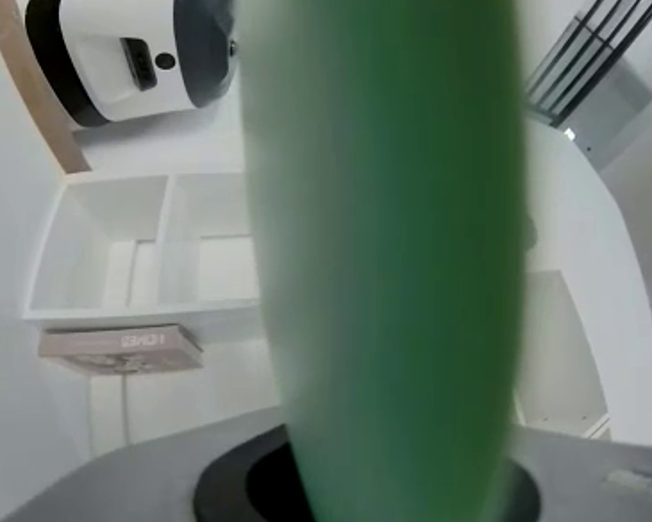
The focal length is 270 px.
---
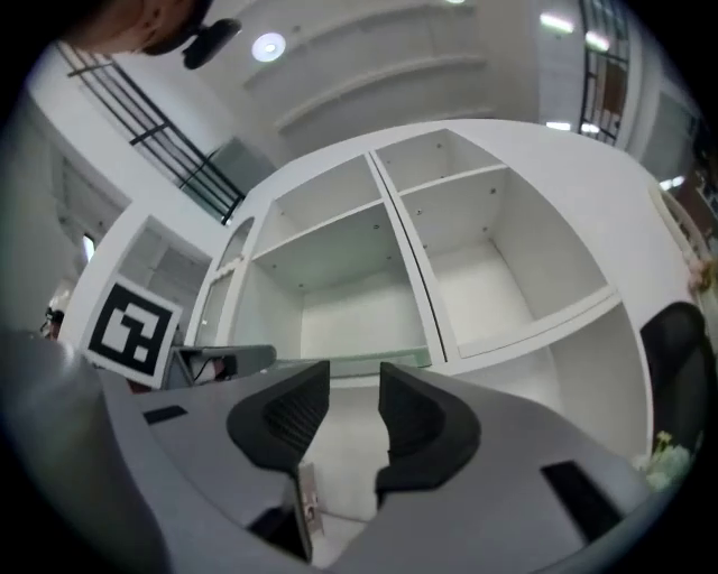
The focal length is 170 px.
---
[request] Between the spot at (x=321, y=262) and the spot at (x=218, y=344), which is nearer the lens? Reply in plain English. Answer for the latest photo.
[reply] Going with the spot at (x=218, y=344).
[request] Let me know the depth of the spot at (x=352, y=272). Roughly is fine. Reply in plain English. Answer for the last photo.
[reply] Close to 542 mm.
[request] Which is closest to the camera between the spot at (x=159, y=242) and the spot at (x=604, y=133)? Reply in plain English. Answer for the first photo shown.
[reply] The spot at (x=159, y=242) sits closer.
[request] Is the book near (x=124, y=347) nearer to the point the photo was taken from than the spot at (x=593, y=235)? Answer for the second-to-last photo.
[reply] Yes
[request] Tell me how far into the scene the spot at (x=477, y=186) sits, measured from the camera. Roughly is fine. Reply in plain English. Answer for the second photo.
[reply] 296 mm, roughly.
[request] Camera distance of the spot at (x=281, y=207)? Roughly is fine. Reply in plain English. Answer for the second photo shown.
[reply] That's 638 mm.
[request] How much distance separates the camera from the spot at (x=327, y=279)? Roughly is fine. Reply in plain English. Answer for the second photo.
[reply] The depth is 562 mm.
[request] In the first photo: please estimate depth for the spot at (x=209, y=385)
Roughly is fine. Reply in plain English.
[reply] It's about 548 mm away.
